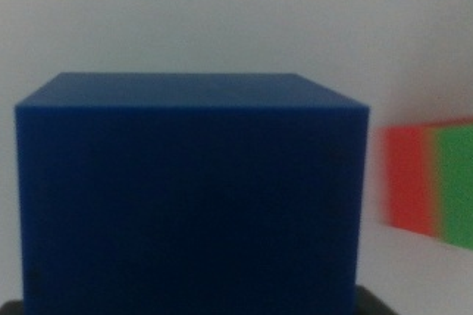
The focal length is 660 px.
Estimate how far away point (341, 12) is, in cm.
32.0
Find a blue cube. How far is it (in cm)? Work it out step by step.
Position in the image: (187, 246)
Edge pixels: (21, 249), (357, 249)
Size in the image = 357 - 21 = 336 px
Physical size ~ 5.5 cm
Distance = focal length * physical size / size in the image = 660 * 5.5 / 336 = 10.8 cm
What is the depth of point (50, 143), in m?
0.102
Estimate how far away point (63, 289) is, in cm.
10.5
